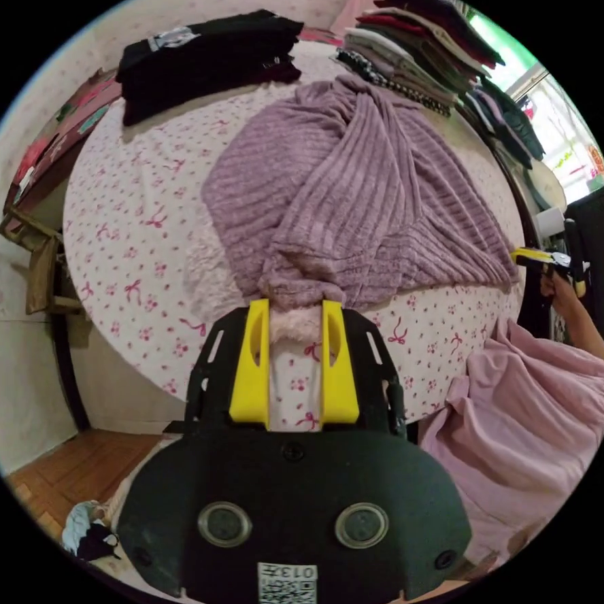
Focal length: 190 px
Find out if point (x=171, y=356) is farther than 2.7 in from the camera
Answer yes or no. yes
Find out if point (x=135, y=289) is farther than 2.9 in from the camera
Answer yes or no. yes
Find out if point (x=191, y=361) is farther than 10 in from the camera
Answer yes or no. no
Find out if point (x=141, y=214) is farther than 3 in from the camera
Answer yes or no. yes
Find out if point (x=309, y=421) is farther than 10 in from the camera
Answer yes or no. no
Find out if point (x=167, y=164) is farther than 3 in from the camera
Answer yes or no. yes
